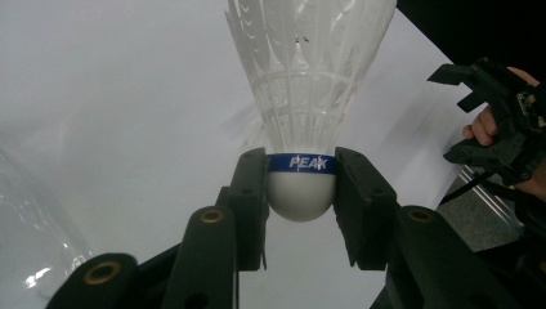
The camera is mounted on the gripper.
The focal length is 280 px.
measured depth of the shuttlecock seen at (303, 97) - 80 mm
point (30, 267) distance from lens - 229 mm
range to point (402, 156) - 377 mm
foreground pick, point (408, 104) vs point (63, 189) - point (63, 189)
